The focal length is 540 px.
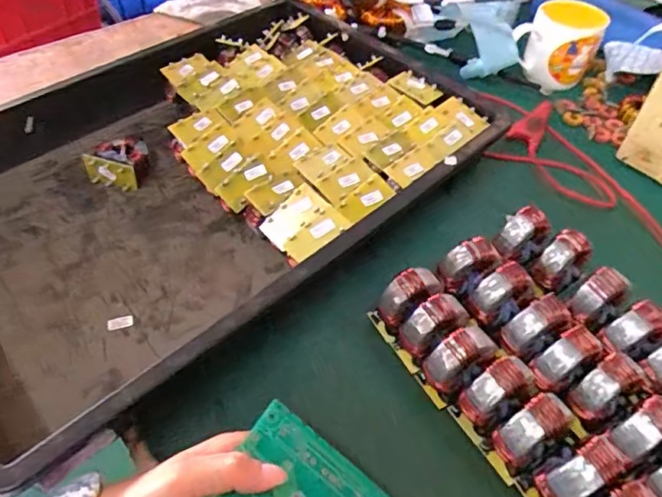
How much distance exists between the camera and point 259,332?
448 mm

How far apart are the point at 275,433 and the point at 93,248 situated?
27.1cm

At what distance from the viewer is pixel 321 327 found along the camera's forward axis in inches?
18.25

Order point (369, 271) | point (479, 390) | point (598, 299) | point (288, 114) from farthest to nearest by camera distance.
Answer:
point (288, 114), point (369, 271), point (598, 299), point (479, 390)

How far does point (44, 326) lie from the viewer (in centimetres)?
45.4

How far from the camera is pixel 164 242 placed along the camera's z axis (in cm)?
51.8

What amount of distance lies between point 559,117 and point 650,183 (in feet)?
0.43

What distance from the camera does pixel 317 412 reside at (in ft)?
1.39

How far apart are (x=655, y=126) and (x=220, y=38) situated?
49.6 centimetres

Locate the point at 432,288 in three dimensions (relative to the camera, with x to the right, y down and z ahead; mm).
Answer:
(82, 31, 448)

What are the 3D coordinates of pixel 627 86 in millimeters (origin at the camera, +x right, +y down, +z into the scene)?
(401, -221, 733)

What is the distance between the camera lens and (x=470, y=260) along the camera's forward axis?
0.46m

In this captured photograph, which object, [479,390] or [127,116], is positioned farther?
[127,116]

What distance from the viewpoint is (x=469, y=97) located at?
583mm

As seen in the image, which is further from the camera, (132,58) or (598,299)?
(132,58)

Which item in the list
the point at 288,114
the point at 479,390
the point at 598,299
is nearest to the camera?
the point at 479,390

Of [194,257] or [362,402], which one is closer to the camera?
[362,402]

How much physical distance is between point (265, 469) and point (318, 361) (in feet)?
0.41

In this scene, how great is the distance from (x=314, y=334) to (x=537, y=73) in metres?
0.48

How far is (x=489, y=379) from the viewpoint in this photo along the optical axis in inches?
15.51

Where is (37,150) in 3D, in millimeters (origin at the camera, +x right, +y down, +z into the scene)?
(-326, -109, 578)

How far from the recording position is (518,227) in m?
0.49

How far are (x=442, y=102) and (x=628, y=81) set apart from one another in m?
0.33
